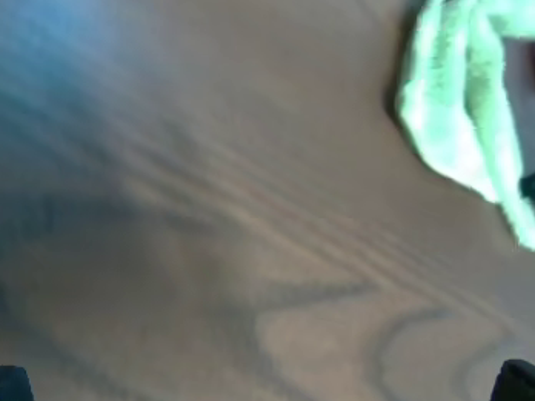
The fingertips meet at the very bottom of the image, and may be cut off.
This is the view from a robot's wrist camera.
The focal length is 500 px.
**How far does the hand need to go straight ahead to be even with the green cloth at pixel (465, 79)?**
32.4 cm

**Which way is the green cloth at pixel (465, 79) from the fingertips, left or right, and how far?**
right: 16.5 cm

